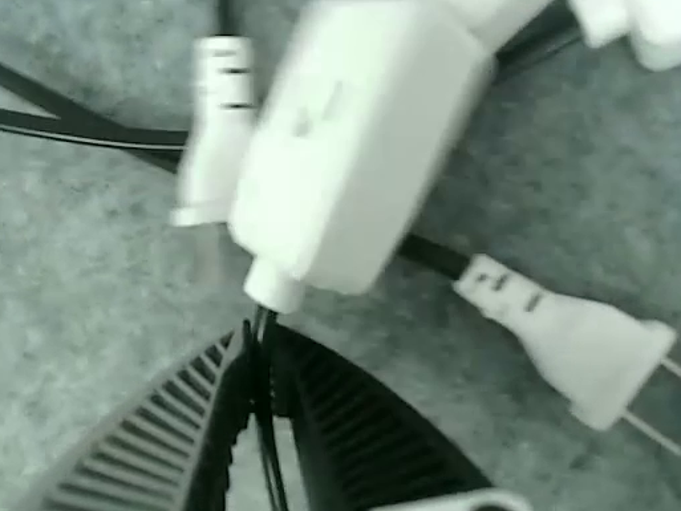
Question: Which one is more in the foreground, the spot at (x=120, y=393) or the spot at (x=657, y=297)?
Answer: the spot at (x=657, y=297)

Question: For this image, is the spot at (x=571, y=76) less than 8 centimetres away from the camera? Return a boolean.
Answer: false

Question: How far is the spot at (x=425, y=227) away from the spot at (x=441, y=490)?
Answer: 6.4 centimetres

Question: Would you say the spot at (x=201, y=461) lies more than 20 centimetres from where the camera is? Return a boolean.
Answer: false

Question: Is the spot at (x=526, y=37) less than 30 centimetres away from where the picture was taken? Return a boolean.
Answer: true

